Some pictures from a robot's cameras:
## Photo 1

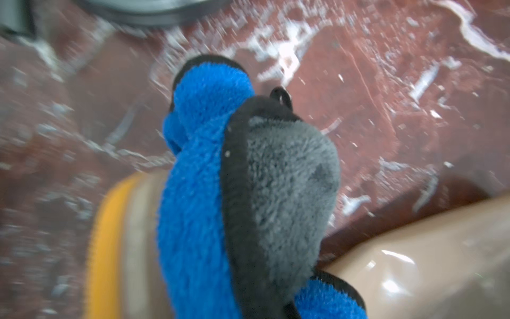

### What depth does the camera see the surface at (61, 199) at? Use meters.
0.157 meters

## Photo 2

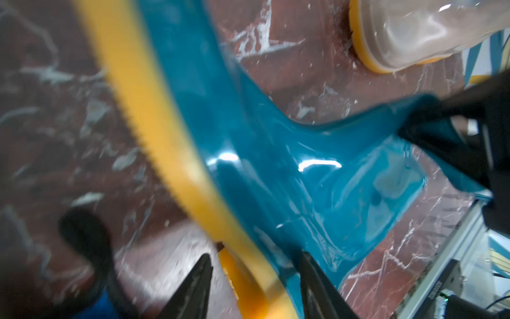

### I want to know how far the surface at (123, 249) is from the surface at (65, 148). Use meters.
0.066 meters

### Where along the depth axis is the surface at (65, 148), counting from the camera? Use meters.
0.102 meters

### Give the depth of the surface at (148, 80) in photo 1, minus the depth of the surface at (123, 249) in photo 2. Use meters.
0.043 meters

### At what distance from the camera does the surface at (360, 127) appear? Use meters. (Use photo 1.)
0.151 meters

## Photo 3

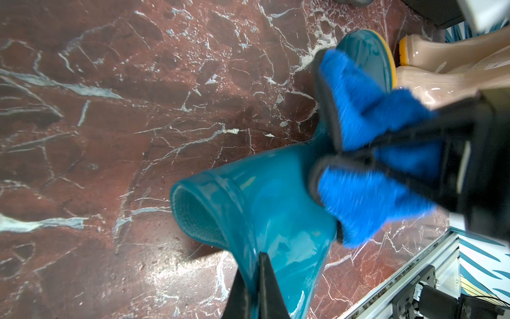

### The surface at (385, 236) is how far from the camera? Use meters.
0.374 meters

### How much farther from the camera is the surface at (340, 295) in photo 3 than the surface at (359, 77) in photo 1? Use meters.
0.155 meters

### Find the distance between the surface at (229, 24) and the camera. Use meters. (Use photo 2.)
0.144 meters

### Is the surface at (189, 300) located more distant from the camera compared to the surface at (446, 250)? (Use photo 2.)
no

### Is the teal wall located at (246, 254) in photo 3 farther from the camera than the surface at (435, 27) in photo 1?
no

